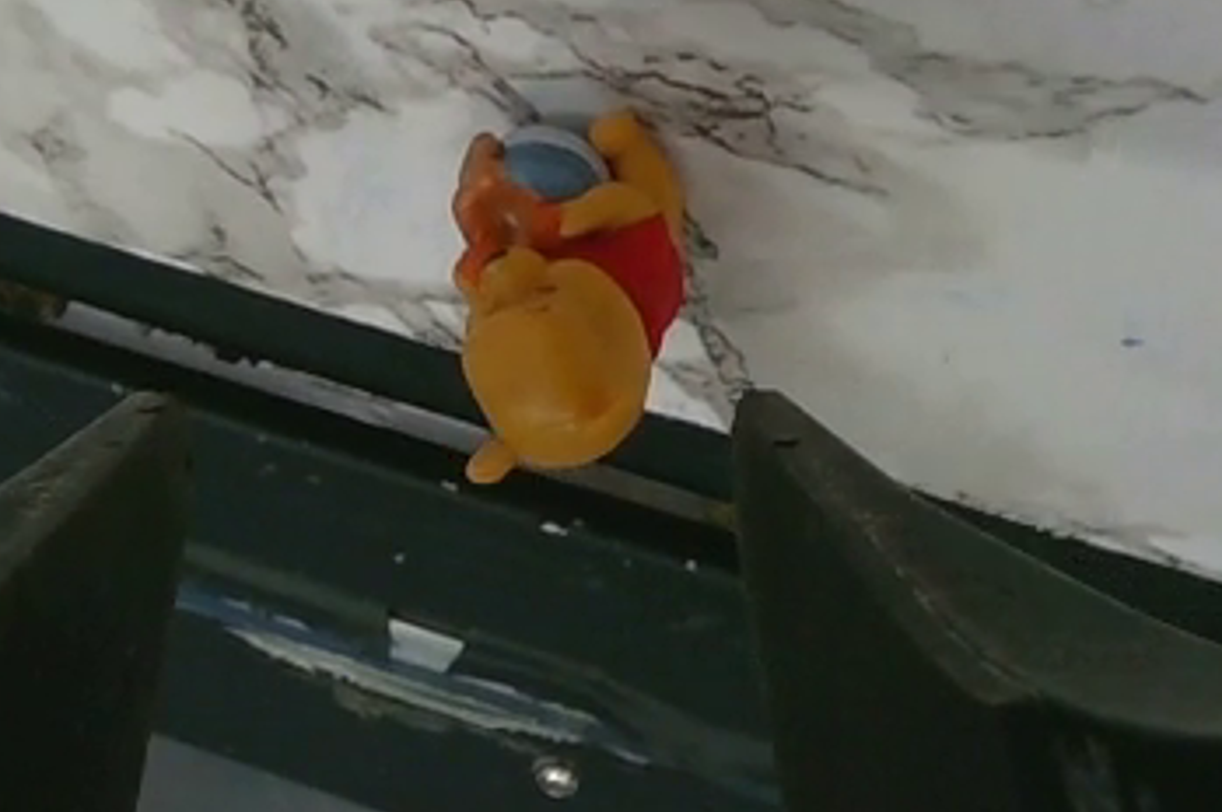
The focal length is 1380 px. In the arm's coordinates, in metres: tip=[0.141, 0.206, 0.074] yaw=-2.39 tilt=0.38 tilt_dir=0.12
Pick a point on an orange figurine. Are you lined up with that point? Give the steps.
Orange figurine: pixel (568, 267)
Where the gripper would land: (550, 231)
Gap right in the picture ≈ 0.004 m
Gap up in the picture ≈ -0.002 m
Picture right, in the arm's axes = (cos(yaw), sin(yaw)) = (cos(-2.39), sin(-2.39)) = (-0.731, -0.683)
Picture up, in the arm's axes = (-sin(yaw), cos(yaw)) = (0.683, -0.731)
Move = gap right × picture right + gap up × picture up = 0.004 × (-0.731, -0.683) + (-0.002) × (0.683, -0.731) = (-0.004, -0.001) m
Target = tip + move = (0.141, 0.206) + (-0.004, -0.001) = (0.137, 0.205) m
Length of the move = √((-0.004)² + (-0.001)²) = 0.004 m
Lined up (within 0.02 m)? 0.004 < 0.02, so yes
